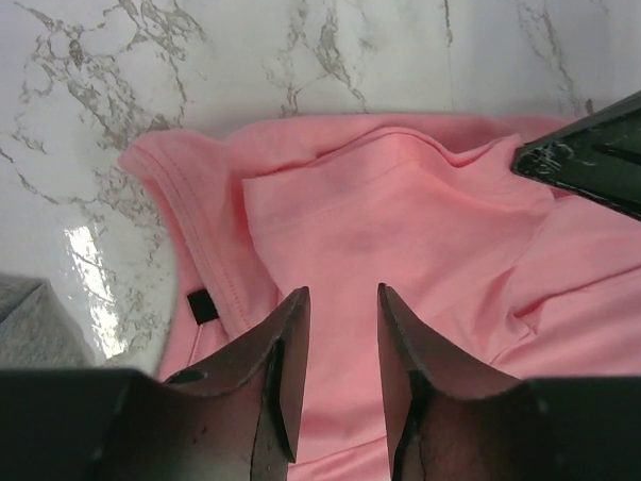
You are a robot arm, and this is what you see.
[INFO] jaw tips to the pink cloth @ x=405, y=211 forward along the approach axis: 3 inches
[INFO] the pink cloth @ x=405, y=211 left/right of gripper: right
